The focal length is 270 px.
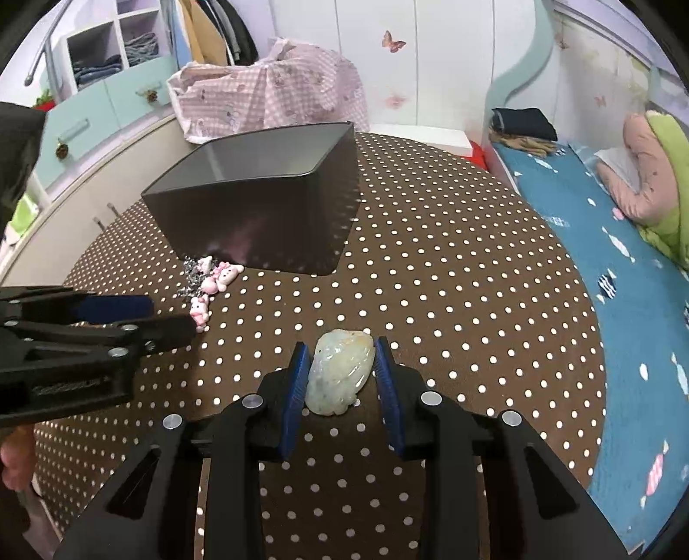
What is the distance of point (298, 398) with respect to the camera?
8.9 centimetres

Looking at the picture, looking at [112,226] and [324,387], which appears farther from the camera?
[112,226]

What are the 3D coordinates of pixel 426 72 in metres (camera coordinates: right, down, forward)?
(0.432, -1.088, 1.051)

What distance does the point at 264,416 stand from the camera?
0.236 feet

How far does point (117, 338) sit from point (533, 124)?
1460 mm

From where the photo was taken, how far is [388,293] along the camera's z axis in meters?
0.15

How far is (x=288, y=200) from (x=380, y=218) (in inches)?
3.60

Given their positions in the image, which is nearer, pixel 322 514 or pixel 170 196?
pixel 322 514

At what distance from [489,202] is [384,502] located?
232 millimetres

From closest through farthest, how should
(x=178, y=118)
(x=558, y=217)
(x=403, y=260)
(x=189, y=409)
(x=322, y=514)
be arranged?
(x=322, y=514), (x=189, y=409), (x=403, y=260), (x=558, y=217), (x=178, y=118)

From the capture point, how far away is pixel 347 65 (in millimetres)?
992

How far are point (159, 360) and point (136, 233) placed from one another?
0.21 metres

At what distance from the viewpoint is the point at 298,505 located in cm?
8.3

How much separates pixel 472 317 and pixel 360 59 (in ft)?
4.99

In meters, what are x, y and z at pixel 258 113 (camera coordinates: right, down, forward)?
(-0.272, -0.535, 0.708)

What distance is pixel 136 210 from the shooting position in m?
0.30

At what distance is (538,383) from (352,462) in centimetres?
10.0

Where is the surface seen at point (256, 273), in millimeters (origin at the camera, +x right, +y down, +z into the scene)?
(-60, -5, 177)

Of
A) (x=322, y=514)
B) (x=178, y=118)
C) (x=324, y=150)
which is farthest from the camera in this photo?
(x=178, y=118)

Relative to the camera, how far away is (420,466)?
0.296 ft

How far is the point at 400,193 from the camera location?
0.22 metres

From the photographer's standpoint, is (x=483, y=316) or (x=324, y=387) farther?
(x=483, y=316)

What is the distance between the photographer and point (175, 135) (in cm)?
78.9
